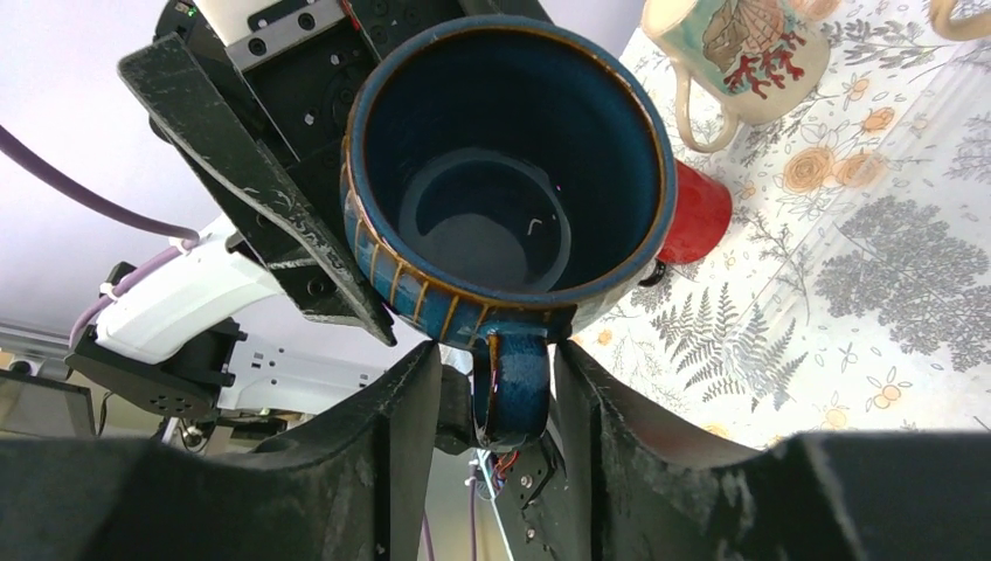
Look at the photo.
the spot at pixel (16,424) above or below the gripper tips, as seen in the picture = below
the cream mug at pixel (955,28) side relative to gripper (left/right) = right
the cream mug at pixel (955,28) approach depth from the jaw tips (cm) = 23.1
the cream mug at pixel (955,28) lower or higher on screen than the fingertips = higher
